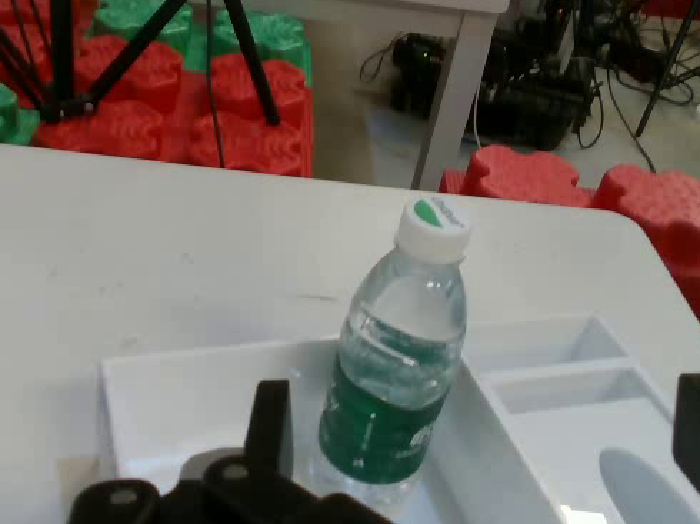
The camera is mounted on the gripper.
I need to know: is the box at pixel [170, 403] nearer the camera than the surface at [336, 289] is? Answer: Yes
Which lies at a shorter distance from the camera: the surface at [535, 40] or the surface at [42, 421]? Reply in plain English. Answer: The surface at [42, 421] is closer to the camera.
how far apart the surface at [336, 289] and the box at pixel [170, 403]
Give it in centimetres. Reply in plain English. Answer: The distance is about 20.8 cm.
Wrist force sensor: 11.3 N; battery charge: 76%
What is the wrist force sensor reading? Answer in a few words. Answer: 11.3 N
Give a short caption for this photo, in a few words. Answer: Water bottle standing in a white tray
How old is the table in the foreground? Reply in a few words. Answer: Can't tell from the photo
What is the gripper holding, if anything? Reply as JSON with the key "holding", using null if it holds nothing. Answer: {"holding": null}
